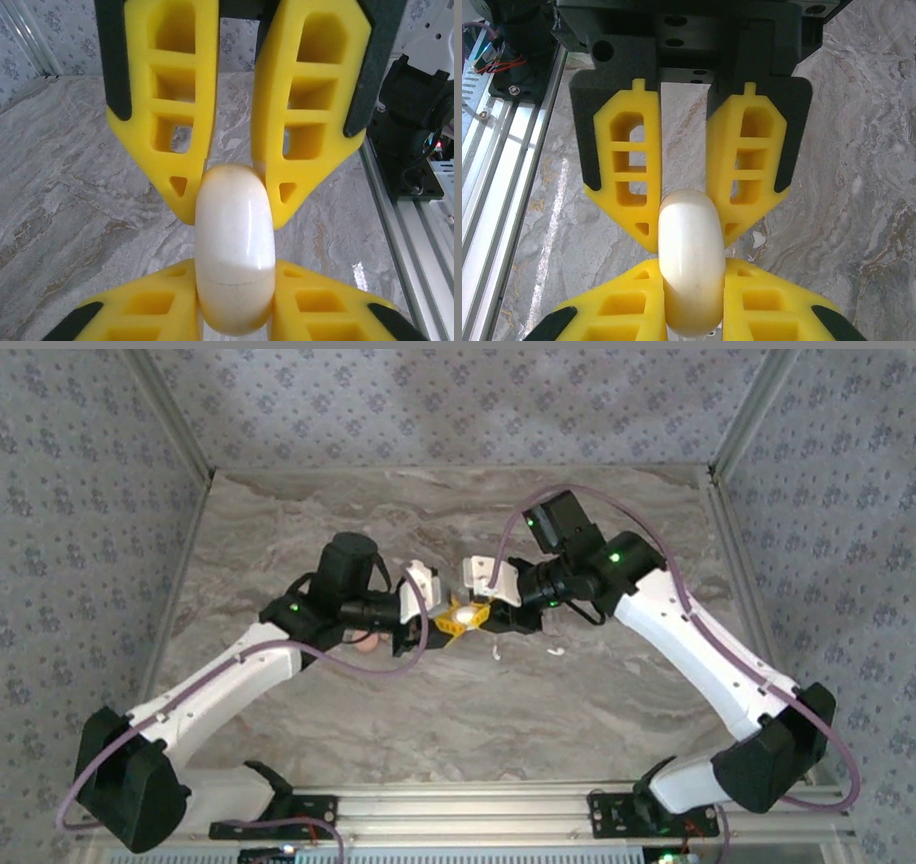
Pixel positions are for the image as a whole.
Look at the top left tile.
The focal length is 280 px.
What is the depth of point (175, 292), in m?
0.066
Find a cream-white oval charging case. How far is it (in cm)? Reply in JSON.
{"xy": [234, 249], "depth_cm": 6.2}
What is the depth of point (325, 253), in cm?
33.8
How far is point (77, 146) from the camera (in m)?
0.496
